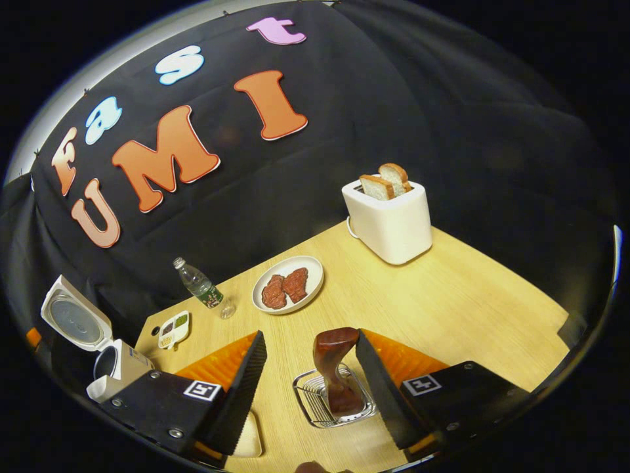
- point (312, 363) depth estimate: 12 in
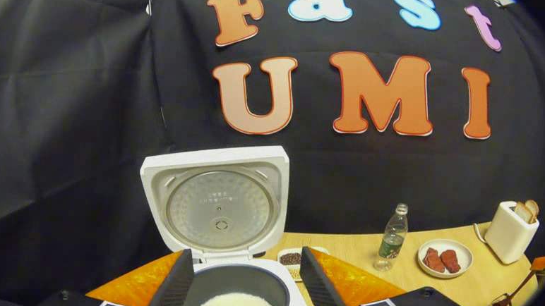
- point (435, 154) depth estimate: 25 in
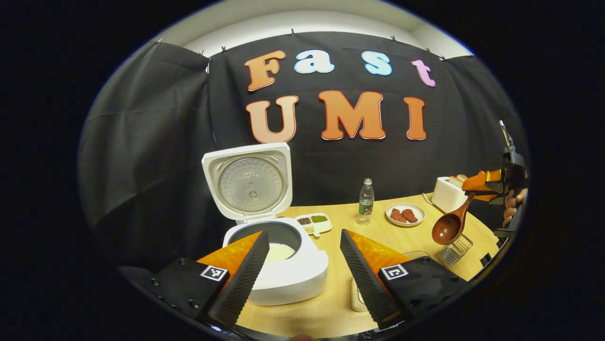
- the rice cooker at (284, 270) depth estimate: 8 in
